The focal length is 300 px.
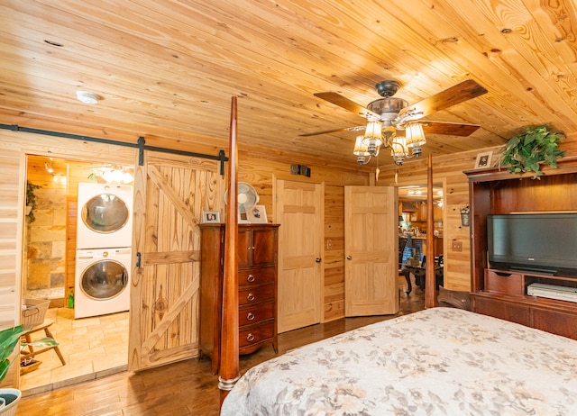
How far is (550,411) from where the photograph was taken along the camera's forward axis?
102 cm

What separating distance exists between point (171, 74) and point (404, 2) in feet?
4.47

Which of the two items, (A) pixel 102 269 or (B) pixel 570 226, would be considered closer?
(B) pixel 570 226

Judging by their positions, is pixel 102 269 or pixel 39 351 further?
pixel 102 269

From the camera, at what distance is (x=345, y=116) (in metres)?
2.63

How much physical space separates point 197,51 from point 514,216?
340cm

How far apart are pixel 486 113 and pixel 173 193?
2948mm

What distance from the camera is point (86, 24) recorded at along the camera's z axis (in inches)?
55.9

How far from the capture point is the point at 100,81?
2014mm

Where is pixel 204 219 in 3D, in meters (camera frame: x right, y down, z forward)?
(-0.90, 0.12, 3.25)

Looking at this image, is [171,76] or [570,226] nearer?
[171,76]

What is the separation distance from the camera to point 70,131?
2633 mm

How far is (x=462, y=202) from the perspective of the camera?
3803 millimetres

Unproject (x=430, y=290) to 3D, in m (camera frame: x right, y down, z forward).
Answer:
(1.16, 0.67, 2.49)

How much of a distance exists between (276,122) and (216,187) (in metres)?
1.08

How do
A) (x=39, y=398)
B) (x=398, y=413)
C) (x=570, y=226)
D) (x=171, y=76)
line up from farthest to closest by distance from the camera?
(x=570, y=226) > (x=39, y=398) > (x=171, y=76) > (x=398, y=413)

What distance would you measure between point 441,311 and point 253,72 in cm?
207

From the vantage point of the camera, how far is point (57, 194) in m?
4.86

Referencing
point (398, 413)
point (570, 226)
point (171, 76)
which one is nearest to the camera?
point (398, 413)

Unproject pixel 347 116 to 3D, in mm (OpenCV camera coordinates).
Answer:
(510, -791, 2635)

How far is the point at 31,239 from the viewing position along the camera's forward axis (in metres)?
4.68

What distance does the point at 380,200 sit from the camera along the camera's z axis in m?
4.59

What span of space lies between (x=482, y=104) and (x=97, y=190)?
4.93 metres
